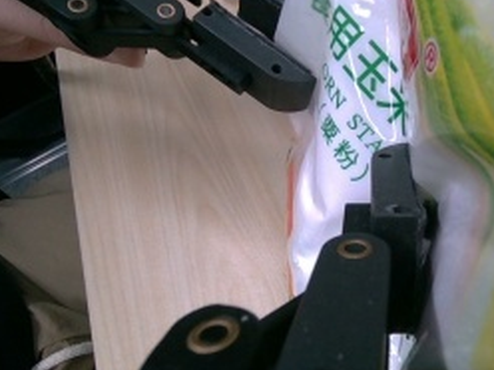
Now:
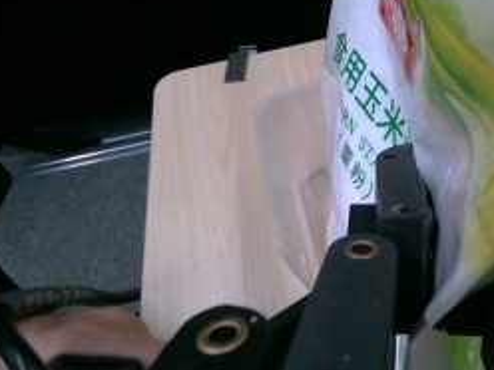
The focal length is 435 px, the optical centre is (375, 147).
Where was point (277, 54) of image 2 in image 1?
out of view
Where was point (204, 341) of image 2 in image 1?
on the gripper
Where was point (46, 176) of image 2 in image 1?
[25, 178]
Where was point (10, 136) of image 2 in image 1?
out of view
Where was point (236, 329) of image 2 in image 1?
on the gripper
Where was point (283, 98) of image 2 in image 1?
out of view
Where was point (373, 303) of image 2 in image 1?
on the gripper
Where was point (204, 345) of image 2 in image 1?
on the gripper
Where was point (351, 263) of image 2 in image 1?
on the gripper
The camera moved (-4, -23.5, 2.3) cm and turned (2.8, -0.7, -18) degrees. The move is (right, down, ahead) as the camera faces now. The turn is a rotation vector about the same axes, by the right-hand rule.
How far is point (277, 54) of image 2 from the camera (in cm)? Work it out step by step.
In image 1: out of view, so can't triangulate
Depth by eye: about 47.5 cm
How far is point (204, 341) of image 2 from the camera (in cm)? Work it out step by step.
In image 1: it moves with the camera, so can't triangulate
Depth by eye: about 5.5 cm
